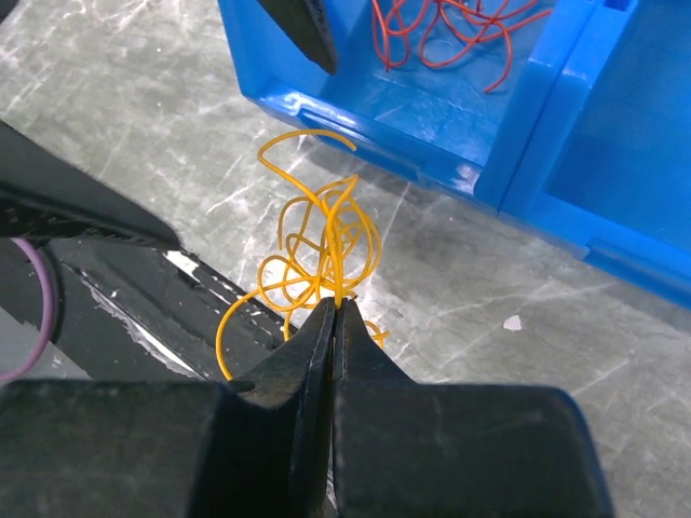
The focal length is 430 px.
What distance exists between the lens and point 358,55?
273mm

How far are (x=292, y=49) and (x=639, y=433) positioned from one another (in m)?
0.274

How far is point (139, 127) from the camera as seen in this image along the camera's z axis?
0.325 meters

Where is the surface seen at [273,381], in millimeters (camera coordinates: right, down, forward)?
(-15, 23, 78)

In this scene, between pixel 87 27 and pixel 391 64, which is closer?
pixel 391 64

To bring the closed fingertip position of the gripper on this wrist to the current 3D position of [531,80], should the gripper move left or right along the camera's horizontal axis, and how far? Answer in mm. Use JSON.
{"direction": "right", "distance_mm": 64}

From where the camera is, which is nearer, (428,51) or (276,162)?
(428,51)

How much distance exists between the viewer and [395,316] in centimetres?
25.5

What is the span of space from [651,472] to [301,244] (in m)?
0.227

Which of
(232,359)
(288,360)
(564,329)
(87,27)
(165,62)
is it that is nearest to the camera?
(288,360)

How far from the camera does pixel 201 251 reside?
29.9 cm

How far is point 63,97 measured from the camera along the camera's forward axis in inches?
13.87

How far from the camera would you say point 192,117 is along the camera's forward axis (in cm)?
31.1

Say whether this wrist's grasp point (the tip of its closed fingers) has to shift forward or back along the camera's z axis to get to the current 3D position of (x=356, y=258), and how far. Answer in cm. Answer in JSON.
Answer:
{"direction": "forward", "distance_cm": 11.4}

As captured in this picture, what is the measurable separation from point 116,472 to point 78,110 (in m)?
0.404

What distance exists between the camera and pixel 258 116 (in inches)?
11.59

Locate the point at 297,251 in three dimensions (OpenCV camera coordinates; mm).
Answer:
(-37, -4, 277)

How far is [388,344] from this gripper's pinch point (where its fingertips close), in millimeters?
114

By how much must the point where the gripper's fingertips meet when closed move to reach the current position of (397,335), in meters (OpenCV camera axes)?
(0.031, 0.028, 0.104)

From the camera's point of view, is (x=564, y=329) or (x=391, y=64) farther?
(x=391, y=64)

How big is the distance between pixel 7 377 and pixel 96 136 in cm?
20.7

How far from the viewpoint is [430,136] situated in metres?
0.255

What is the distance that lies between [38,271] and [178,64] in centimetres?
19.4

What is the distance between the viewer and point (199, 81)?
1.024ft

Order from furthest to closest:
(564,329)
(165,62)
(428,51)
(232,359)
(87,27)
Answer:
(87,27) → (165,62) → (232,359) → (428,51) → (564,329)

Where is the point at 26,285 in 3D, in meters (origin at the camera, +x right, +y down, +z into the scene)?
(-0.265, 0.023, 0.339)

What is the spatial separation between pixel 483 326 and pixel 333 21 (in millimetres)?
203
